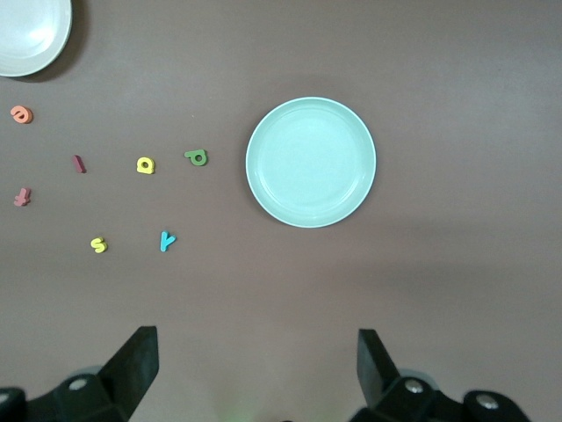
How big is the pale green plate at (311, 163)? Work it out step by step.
Actual size ~ 20.1 cm
Edge pixels: (310, 97), (310, 228)
Size in the image = 228 - 97 = 131 px
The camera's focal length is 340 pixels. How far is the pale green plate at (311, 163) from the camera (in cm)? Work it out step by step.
Depth = focal length * actual size / size in the image = 340 * 20.1 / 131 = 52.2 cm
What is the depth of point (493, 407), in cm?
9.2
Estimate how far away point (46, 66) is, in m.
0.516
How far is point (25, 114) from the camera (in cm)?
52.6
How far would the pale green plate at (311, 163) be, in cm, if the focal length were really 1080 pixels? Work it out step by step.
Depth = focal length * actual size / size in the image = 1080 * 20.1 / 131 = 165.7 cm
